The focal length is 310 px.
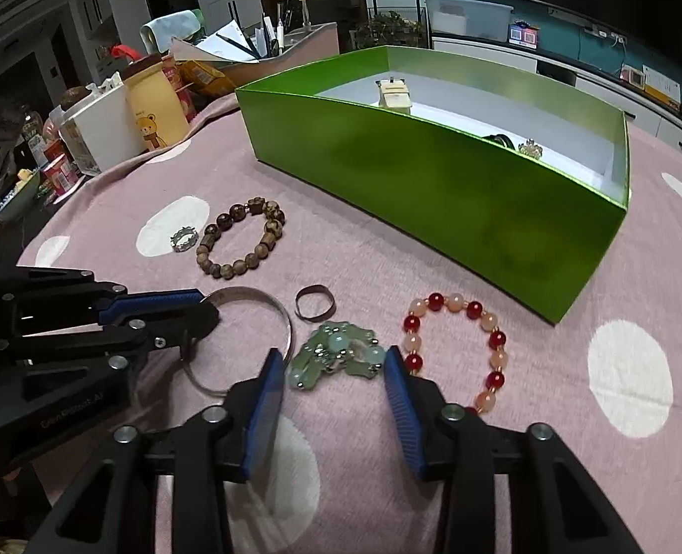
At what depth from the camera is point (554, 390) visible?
4.19 inches

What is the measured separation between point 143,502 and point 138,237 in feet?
0.76

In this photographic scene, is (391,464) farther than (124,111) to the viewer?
No

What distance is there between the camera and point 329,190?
211 millimetres

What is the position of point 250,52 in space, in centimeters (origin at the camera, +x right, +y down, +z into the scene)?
(-13.7, -34.6, 36.6)

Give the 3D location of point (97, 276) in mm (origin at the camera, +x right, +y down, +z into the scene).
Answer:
(-200, 0, 195)

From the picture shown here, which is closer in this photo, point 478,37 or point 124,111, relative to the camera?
point 124,111

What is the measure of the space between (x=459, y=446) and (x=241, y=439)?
54mm

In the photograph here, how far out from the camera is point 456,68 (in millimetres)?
251

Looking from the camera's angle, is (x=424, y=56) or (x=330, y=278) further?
(x=424, y=56)

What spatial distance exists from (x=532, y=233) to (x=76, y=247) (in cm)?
37.4

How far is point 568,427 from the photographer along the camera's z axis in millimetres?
94

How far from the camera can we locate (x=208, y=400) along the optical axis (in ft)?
0.41

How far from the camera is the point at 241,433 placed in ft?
0.23

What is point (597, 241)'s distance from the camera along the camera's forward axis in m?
0.09

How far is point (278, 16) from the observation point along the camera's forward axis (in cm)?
39.7

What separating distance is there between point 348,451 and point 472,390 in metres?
0.06
